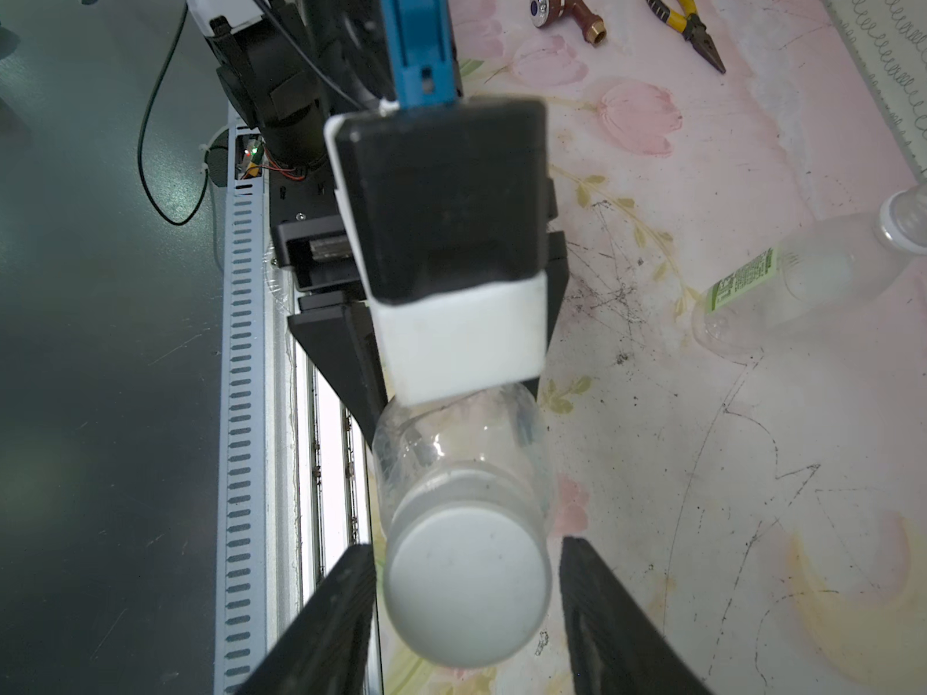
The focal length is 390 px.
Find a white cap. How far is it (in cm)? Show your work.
Position in the image: (467, 568)
Edges: (383, 582), (550, 587)
Size in pixels = √((550 - 383)² + (587 - 582)²) = 167 px
True size ≈ 3.7 cm
Distance = focal length · true size / size in pixels = 390 · 3.7 / 167 = 8.6 cm
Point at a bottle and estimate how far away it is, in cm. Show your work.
Position in the image: (838, 262)
Edges: (811, 226), (846, 307)
Size in pixels = √((846 - 811)² + (307 - 226)²) = 88 px
True size ≈ 6.2 cm
Distance = focal length · true size / size in pixels = 390 · 6.2 / 88 = 27.5 cm
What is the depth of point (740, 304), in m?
0.352
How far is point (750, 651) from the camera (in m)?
0.339
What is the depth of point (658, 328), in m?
0.419
